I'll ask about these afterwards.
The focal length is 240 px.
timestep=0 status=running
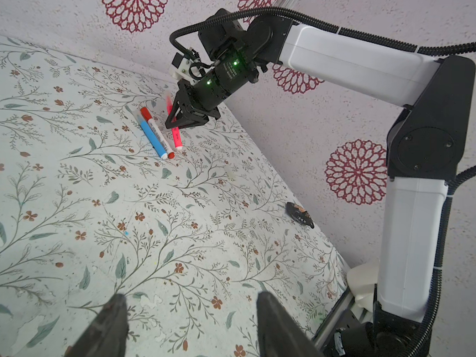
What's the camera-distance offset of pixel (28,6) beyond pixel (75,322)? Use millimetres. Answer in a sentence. The depth of pixel (28,6) exceeds that of pixel (75,322) by 184 millimeters.
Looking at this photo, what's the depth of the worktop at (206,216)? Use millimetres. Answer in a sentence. Relative to the camera, the worktop at (206,216) sits at a depth of 463 millimeters.
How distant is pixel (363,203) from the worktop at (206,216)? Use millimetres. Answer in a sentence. The straight-line distance between the worktop at (206,216) and pixel (363,203) is 488 millimeters.
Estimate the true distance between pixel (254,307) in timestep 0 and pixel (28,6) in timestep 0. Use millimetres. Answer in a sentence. A straight line from pixel (254,307) in timestep 0 to pixel (28,6) in timestep 0 would be 701 millimeters long.
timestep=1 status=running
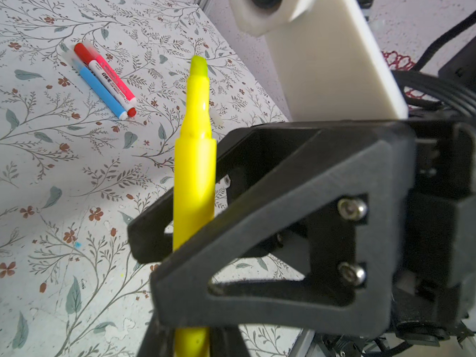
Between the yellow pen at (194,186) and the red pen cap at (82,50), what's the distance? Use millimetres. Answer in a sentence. The distance of the yellow pen at (194,186) from the red pen cap at (82,50) is about 402 millimeters.
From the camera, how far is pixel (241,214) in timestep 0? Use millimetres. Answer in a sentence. The camera is separated from pixel (241,214) in timestep 0 by 544 millimeters.
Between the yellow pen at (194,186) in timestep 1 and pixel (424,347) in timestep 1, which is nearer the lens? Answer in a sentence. Looking at pixel (424,347) in timestep 1 and the yellow pen at (194,186) in timestep 1, what sits nearer the lens is the yellow pen at (194,186) in timestep 1.
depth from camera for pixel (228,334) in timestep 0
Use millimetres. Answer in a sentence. The range from the camera to pixel (228,334) in timestep 0 is 349 millimeters.
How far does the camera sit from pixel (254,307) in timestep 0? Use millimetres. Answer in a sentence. Along the camera's viewing axis, pixel (254,307) in timestep 0 is 408 millimeters out.
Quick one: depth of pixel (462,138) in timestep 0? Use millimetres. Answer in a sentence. Seen from the camera, pixel (462,138) in timestep 0 lies at a depth of 311 millimeters.
